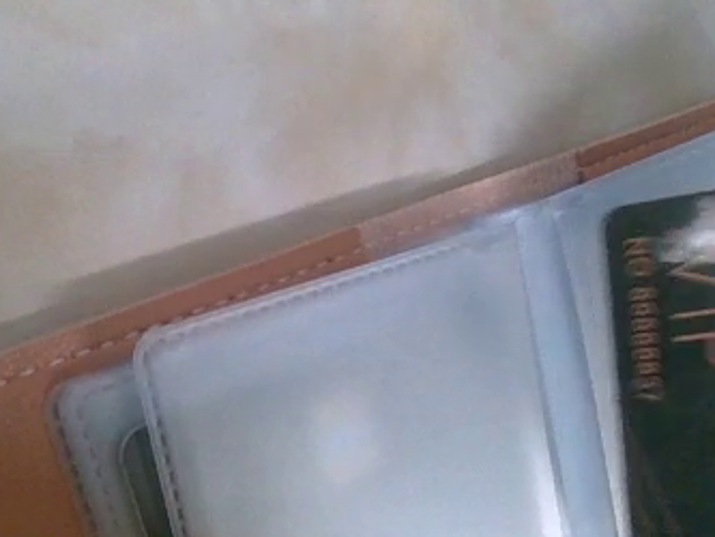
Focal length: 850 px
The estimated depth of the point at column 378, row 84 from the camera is 12 centimetres.
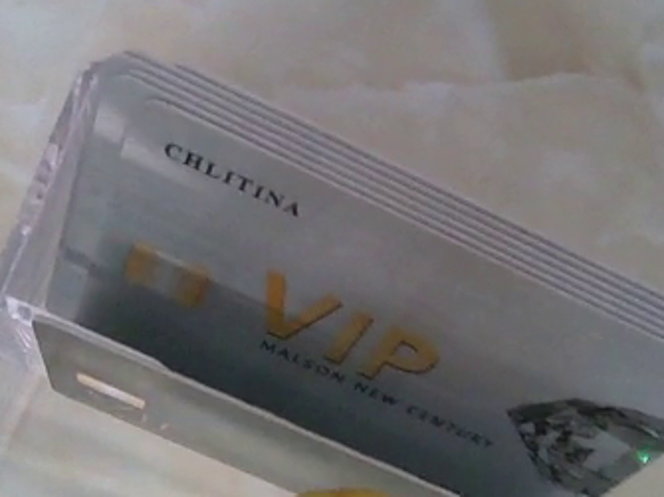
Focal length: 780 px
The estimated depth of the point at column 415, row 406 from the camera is 12 centimetres.
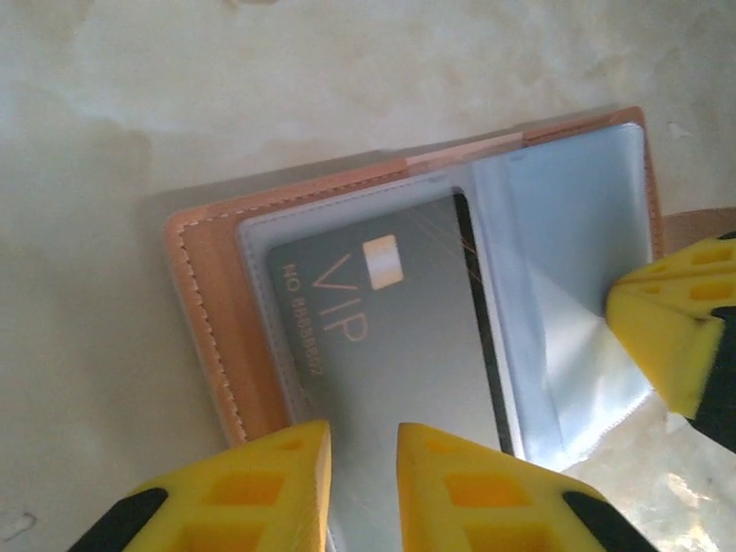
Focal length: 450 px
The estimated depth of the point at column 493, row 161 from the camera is 12 centimetres.
